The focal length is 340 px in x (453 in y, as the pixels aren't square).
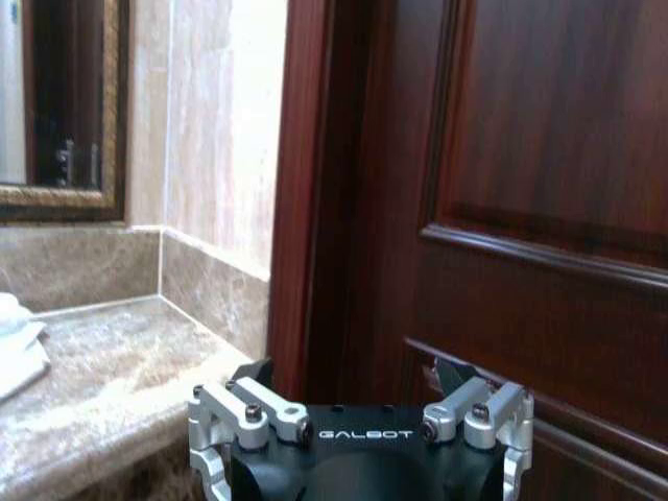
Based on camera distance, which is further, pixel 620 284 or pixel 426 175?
pixel 426 175

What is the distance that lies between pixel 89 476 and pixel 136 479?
0.263ft

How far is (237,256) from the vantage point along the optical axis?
2.014ft

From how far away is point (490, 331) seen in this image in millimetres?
450

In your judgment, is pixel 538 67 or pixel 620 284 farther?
pixel 538 67

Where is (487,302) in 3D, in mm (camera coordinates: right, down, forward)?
(200, 46, 451)

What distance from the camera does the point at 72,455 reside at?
36.5 cm

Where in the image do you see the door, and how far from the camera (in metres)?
(522,187), 0.423 metres

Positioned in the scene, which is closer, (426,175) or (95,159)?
(426,175)

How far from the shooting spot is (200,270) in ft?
2.19

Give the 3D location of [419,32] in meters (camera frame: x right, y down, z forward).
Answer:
(0.120, -0.245, 0.496)

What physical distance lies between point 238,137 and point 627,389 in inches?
24.02

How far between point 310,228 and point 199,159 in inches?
12.49

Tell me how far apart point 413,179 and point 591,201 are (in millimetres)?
218

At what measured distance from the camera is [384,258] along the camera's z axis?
54.2 centimetres

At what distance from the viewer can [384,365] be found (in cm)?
54.7

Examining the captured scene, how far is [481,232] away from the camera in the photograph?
0.46m

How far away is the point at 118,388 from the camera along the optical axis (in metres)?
0.47
